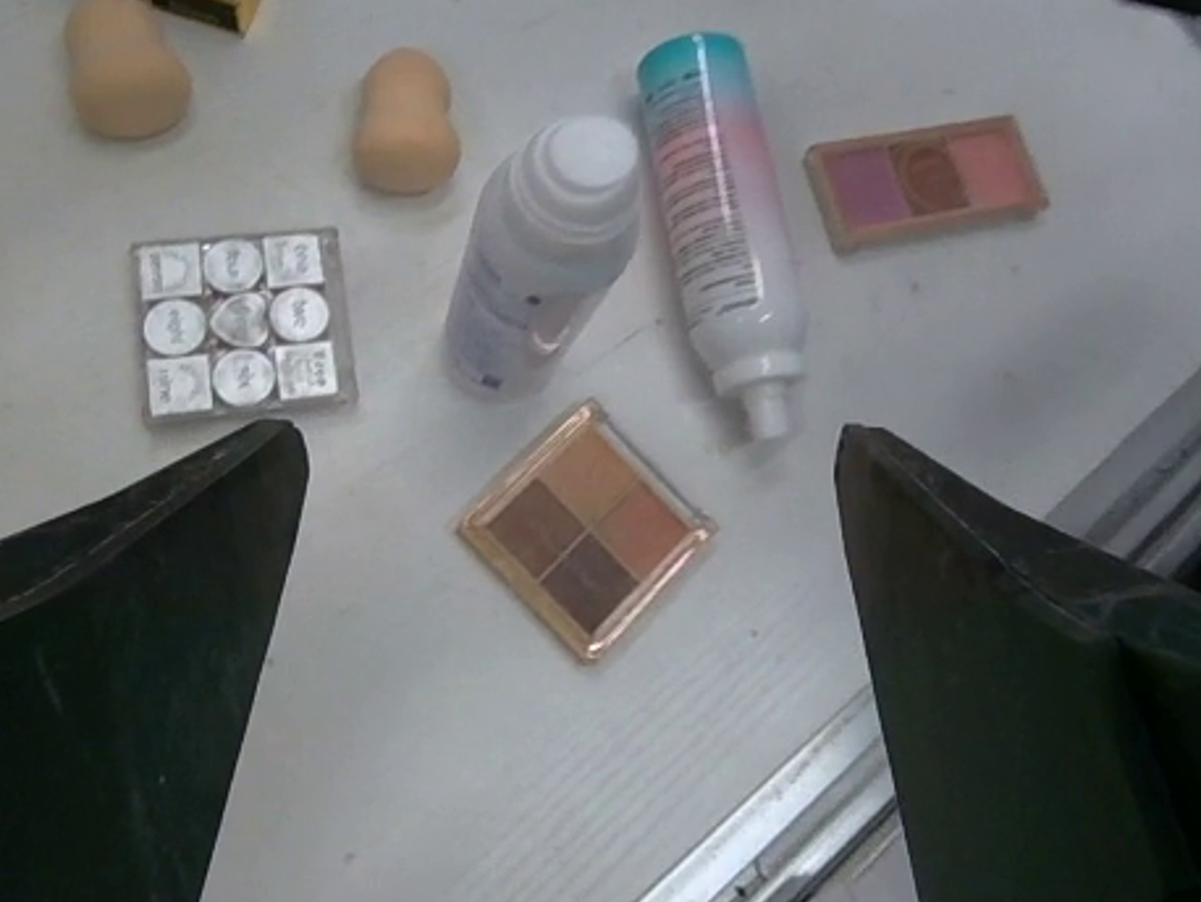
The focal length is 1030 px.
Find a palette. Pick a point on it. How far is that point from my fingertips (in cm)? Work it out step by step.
Where the fingertips would meet: at (564, 448), depth ~ 14.9 cm
Palette: at (583, 530), depth ~ 36.5 cm
Ahead = object depth - fingertip depth = 36.5 - 14.9 = 21.6 cm
Right of the fingertips ~ -0.1 cm
Down from the fingertips ~ 5.3 cm
Total distance = sqrt(ahead**2 + right**2 + down**2) = sqrt(21.6**2 + (-0.1)**2 + 5.3**2) = 22.2 cm
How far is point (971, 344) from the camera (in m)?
0.433
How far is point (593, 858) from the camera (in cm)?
33.8
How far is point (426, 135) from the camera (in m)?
0.366
